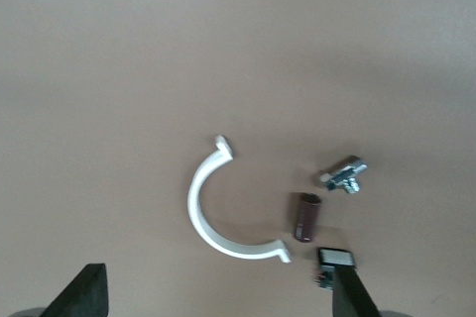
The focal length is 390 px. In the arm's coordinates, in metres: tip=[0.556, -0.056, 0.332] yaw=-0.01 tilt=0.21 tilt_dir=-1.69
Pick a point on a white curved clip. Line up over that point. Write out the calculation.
White curved clip: at (222, 157)
Spot straight below the gripper: (241, 113)
Offset right in the picture ≈ -0.024 m
Offset up in the picture ≈ -0.053 m
Picture right, in the arm's axes = (cos(yaw), sin(yaw)) = (cos(-0.01), sin(-0.01)) = (1.000, -0.010)
Picture up, in the arm's axes = (-sin(yaw), cos(yaw)) = (0.010, 1.000)
Move = offset right × picture right + offset up × picture up = -0.024 × (1.000, -0.010) + (-0.053) × (0.010, 1.000) = (-0.025, -0.053) m
Goal = tip + move = (0.556, -0.056) + (-0.025, -0.053) = (0.531, -0.109) m
Length of the move = √((-0.025)² + (-0.053)²) = 0.059 m
Lined up already (within 0.02 m)? 0.059 ≥ 0.02, so no
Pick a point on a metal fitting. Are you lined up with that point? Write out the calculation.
Metal fitting: at (341, 176)
Spot straight below the gripper: (241, 113)
Offset right in the picture ≈ 0.128 m
Offset up in the picture ≈ -0.081 m
Picture right, in the arm's axes = (cos(yaw), sin(yaw)) = (cos(-0.01), sin(-0.01)) = (1.000, -0.010)
Picture up, in the arm's axes = (-sin(yaw), cos(yaw)) = (0.010, 1.000)
Move = offset right × picture right + offset up × picture up = 0.128 × (1.000, -0.010) + (-0.081) × (0.010, 1.000) = (0.127, -0.082) m
Goal = tip + move = (0.556, -0.056) + (0.127, -0.082) = (0.683, -0.138) m
Length of the move = √(0.127² + (-0.082)²) = 0.151 m
Lined up (within 0.02 m)? 0.151 ≥ 0.02, so no
